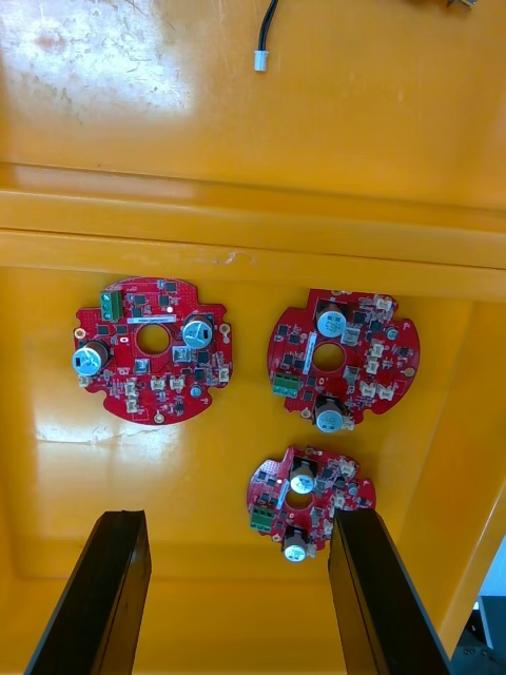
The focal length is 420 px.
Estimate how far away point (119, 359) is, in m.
0.24
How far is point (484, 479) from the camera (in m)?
0.24
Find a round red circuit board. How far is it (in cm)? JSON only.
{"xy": [380, 360], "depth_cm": 24.9}
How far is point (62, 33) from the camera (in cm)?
19.0
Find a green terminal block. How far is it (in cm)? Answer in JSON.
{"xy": [111, 306], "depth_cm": 22.9}
